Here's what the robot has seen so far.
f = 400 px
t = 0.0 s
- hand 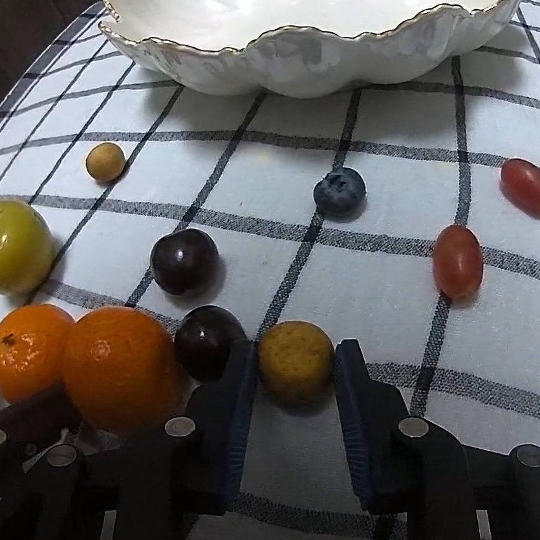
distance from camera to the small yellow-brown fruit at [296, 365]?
11.5 cm.

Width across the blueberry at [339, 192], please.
2.3 cm.

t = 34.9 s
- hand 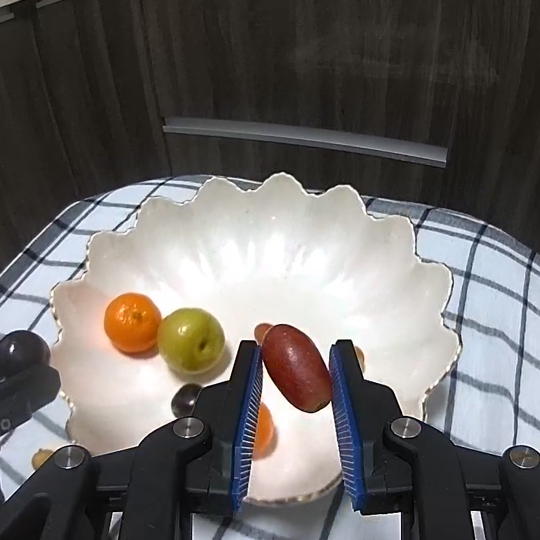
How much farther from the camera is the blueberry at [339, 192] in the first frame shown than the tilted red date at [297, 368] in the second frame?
4.8 cm.

